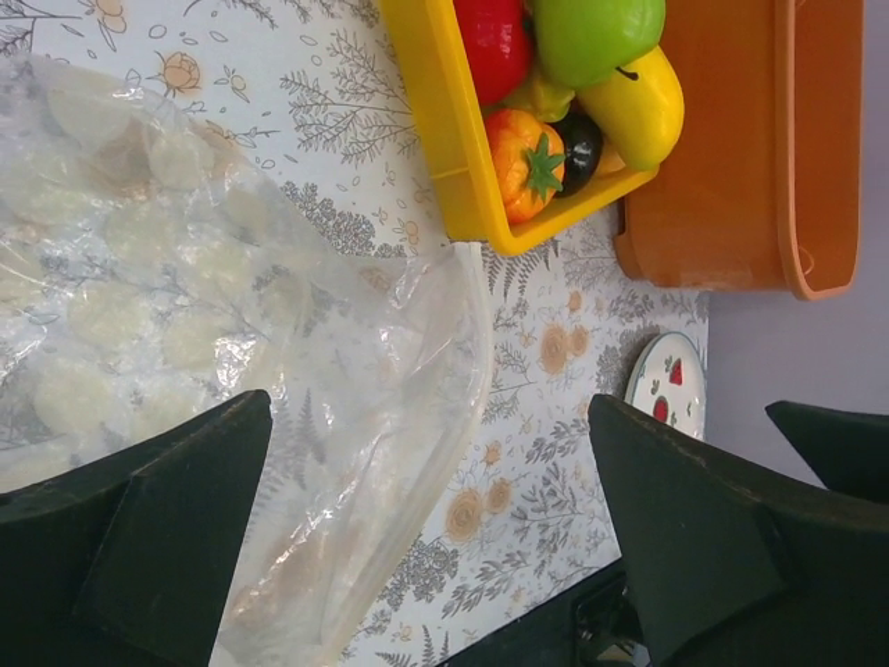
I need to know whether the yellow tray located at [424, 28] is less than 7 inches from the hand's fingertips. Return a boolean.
False
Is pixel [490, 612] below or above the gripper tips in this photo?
Below
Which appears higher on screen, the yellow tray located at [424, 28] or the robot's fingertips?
The yellow tray located at [424, 28]
